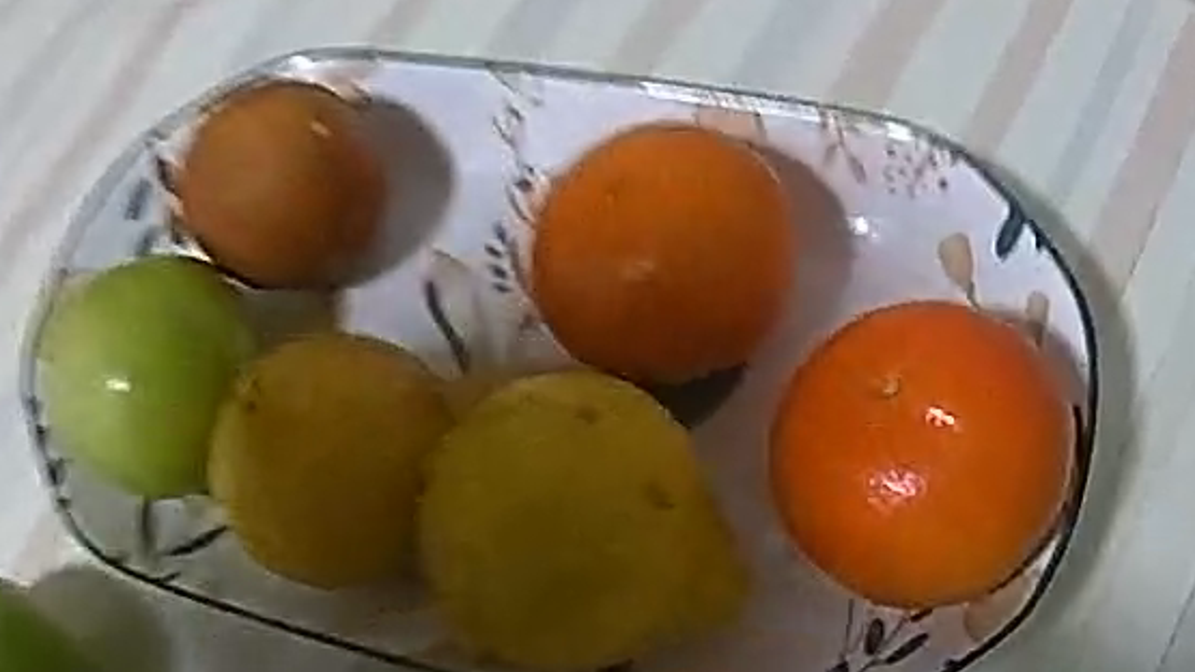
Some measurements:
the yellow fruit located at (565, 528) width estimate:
6 cm
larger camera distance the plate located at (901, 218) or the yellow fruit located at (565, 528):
the plate
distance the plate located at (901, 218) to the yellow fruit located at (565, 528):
12 cm
